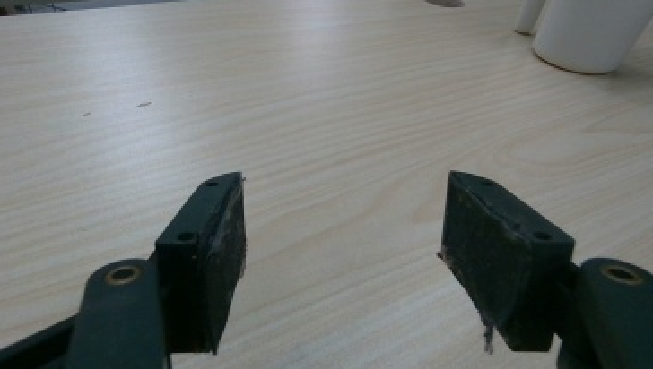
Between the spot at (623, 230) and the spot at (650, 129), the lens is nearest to the spot at (623, 230).
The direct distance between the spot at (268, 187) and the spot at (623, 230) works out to 0.175 m.
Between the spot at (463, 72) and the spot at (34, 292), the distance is 0.311 m.
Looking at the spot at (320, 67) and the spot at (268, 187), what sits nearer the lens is the spot at (268, 187).
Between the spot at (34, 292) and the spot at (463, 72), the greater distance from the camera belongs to the spot at (463, 72).
